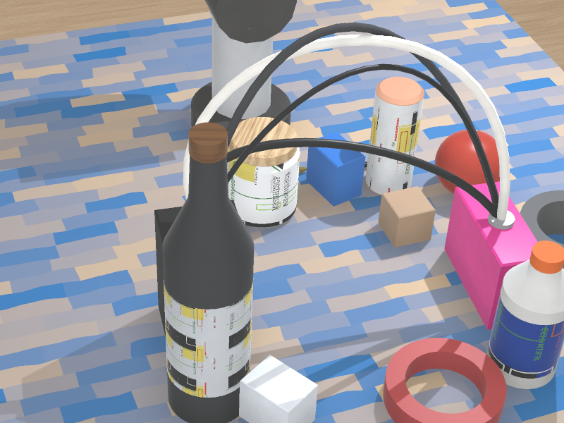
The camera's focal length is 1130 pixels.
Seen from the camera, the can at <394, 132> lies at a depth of 1.2 m.
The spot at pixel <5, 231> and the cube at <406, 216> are 0.4 m apart.
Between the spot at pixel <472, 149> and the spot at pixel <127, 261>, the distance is 0.4 m.
